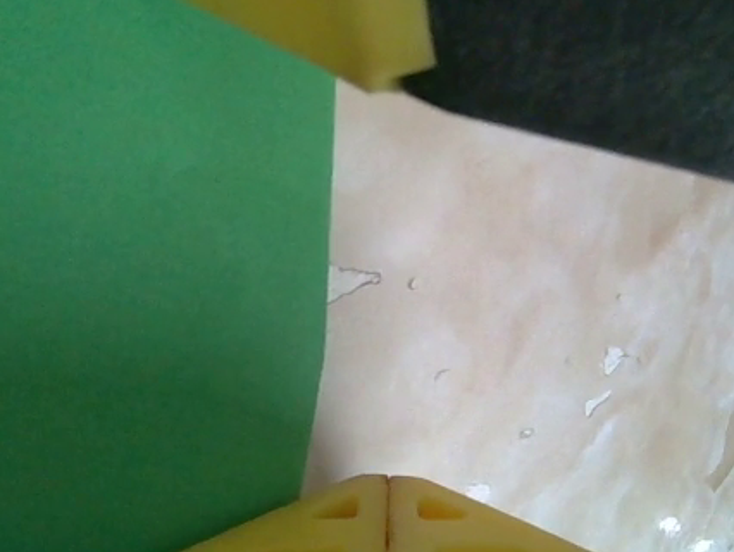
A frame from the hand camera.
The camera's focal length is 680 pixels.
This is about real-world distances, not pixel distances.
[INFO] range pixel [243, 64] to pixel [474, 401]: 0.069 meters.
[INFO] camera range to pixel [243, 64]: 0.076 meters.
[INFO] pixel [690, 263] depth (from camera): 0.167 meters.
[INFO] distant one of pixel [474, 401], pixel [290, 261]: Pixel [474, 401].
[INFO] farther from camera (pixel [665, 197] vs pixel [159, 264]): Pixel [665, 197].
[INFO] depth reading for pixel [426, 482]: 0.088 meters.
